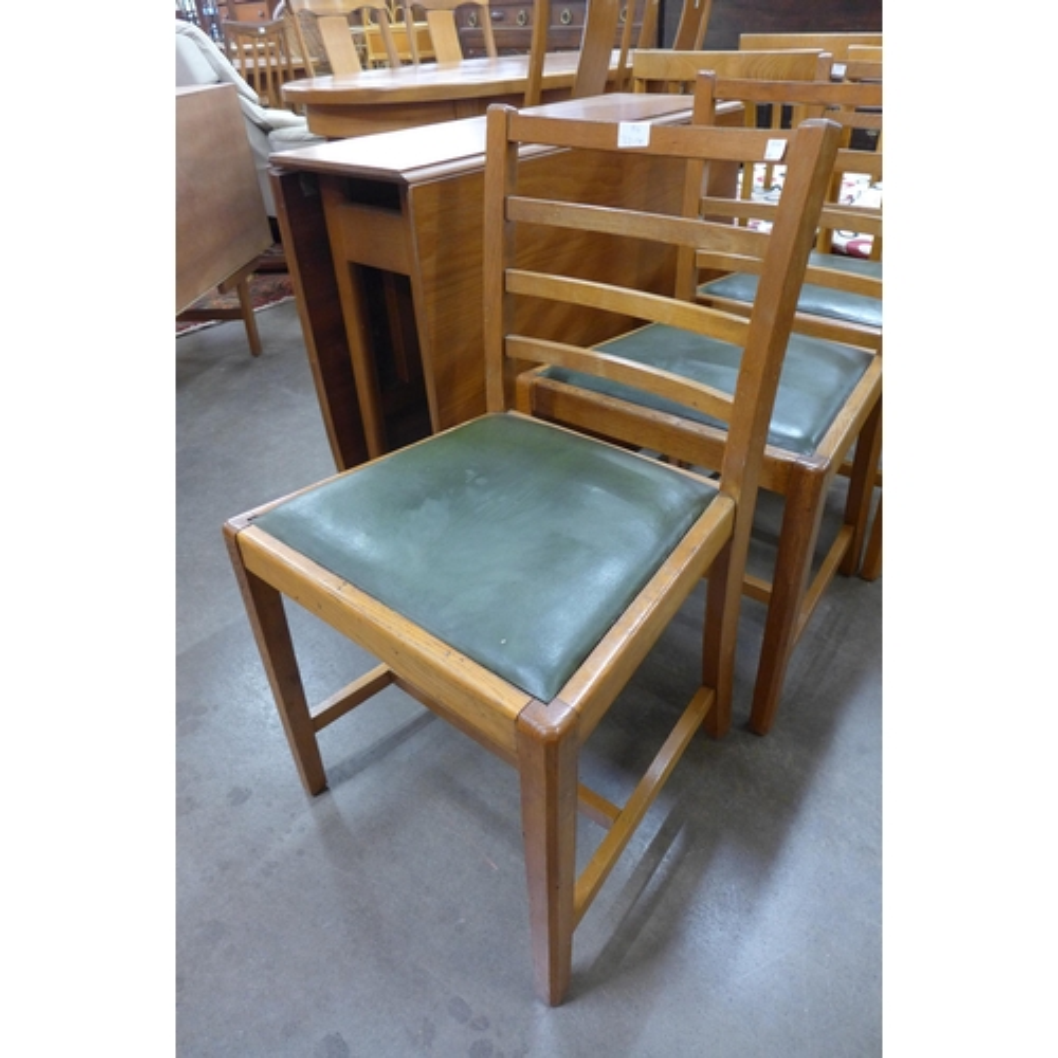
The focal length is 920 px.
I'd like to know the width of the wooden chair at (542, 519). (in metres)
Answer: About 0.435 m
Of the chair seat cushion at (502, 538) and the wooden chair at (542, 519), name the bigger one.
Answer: The wooden chair
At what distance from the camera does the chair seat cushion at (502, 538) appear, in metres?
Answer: About 0.819 m
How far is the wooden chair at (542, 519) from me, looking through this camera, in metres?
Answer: About 0.838 m
